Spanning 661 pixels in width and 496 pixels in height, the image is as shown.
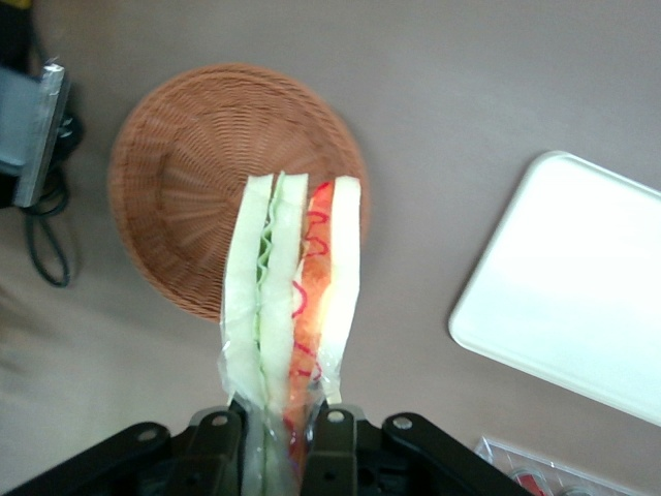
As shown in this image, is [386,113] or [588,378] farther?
[588,378]

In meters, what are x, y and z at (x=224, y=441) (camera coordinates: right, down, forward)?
(-0.028, 0.049, 0.104)

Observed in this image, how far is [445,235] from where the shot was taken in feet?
1.621

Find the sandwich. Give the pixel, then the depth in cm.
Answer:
(294, 300), 12.6 cm

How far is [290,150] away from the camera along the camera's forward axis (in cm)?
46.6

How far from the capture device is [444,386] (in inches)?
21.78

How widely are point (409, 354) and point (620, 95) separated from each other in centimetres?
39.1

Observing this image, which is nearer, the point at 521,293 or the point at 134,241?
the point at 134,241

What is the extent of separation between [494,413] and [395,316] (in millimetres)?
205

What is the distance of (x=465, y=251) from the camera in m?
0.498

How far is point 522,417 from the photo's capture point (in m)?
0.558

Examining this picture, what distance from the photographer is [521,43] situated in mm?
430

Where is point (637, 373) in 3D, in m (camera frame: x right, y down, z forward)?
(0.401, 0.159, 0.526)

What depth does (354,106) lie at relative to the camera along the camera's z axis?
45.9cm

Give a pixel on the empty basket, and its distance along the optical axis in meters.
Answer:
(187, 186), 0.489 meters

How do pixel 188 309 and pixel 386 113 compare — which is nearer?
pixel 386 113

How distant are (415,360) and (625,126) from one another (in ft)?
1.220

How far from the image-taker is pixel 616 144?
45.1 cm

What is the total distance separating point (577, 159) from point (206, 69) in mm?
420
